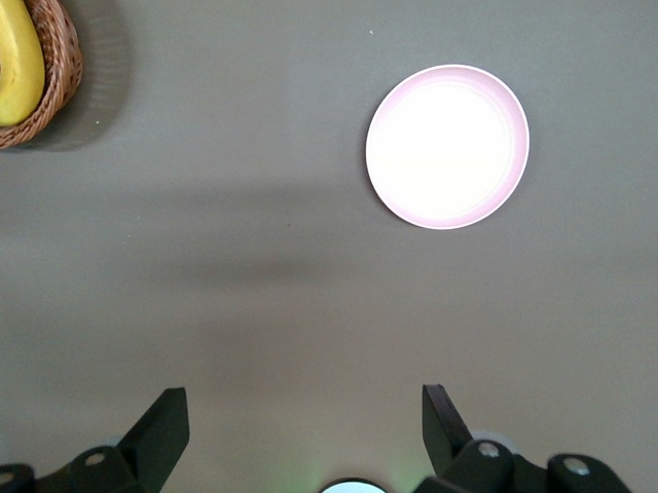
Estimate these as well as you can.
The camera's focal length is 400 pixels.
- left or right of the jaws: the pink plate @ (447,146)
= right
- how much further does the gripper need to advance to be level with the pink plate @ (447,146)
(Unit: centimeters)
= 35.0
